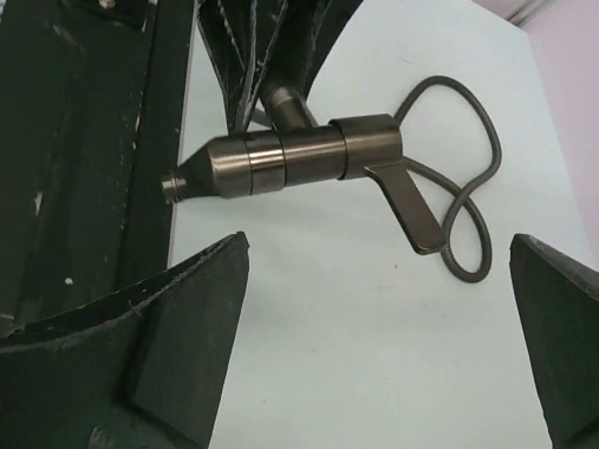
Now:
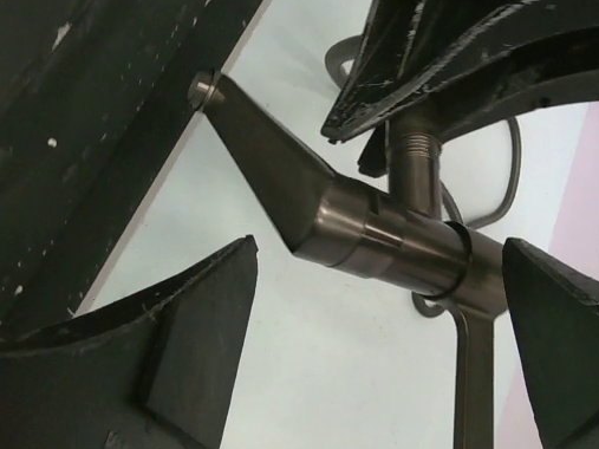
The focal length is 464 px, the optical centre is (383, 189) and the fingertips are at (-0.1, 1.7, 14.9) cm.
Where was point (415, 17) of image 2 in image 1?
[227, 30]
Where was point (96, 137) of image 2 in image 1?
[100, 262]
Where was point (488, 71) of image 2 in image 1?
[294, 25]
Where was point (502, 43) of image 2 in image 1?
[276, 1]
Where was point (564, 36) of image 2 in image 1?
out of view
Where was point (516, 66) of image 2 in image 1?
[312, 9]
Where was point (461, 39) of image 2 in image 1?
[251, 18]
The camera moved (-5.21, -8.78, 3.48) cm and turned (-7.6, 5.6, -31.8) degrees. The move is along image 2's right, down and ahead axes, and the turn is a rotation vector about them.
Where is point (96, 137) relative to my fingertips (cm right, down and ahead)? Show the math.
In image 1: (100, 262)
Lens distortion: small
Without the rotation = (100, 262) rotated by (7.6, -5.6, 31.8) degrees = (54, 21)
Parallax in y = 21 - 137 = -116 px
Pixels from centre = 21 - 189 = -168 px
Depth = (focal length * move down - pixels from centre * move ahead) / parallax = (464 * (-8.78) - (-168) * 3.48) / (-116) = (-4073.92 - (-584.64)) / (-116) = -3489.28 / (-116) = 30.1 cm
Right of the camera: about -18.9 cm
Down from the camera: about -3.4 cm
From the fingertips = (right, down, depth) - fingertips = (-18.9, -3.4, 30.1) - (-0.1, 1.7, 14.9) = (-18.8, -5.1, 15.2) cm
Is that point where the fingertips would close? no
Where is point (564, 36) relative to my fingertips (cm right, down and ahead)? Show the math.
In image 1: out of view, so can't triangulate
Depth by eye: about 17.6 cm
Right of the camera = (x - centre x) * depth / focal length = (564 - 383) * 17.6 / 464 = 6.9 cm
Down from the camera = (y - centre y) * depth / focal length = (36 - 189) * 17.6 / 464 = -5.8 cm
From the fingertips = (right, down, depth) - fingertips = (6.9, -5.8, 17.6) - (-0.1, 1.7, 14.9) = (7.0, -7.5, 2.7) cm
Is that point where the fingertips would close? no
